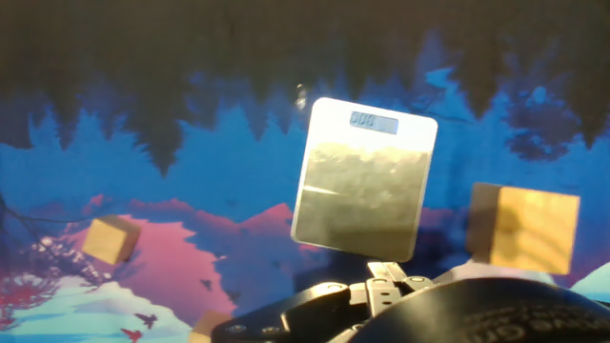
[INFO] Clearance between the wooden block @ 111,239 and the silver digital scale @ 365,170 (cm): 13.2
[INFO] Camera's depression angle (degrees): 87
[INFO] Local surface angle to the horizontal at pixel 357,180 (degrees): 1
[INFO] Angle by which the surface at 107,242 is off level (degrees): 5
